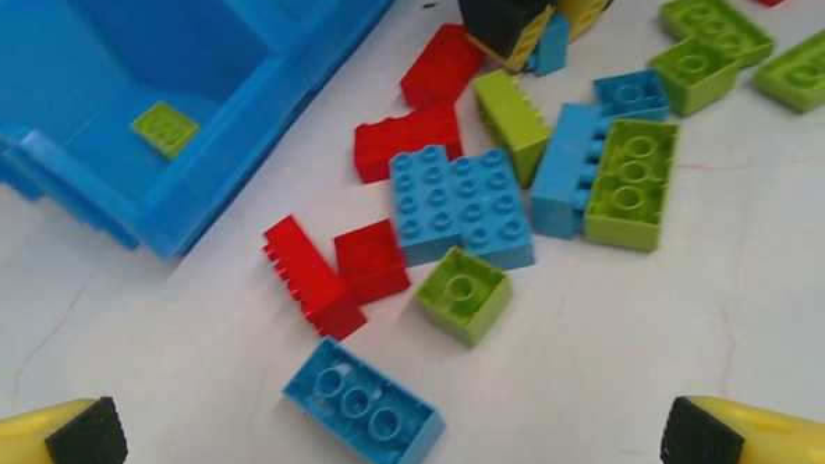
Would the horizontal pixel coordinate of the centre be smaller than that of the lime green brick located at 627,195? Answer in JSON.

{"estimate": "yes"}

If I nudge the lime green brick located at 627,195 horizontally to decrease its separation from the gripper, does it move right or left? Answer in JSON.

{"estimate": "left"}

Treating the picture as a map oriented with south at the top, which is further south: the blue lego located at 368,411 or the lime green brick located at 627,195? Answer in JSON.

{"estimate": "the lime green brick"}

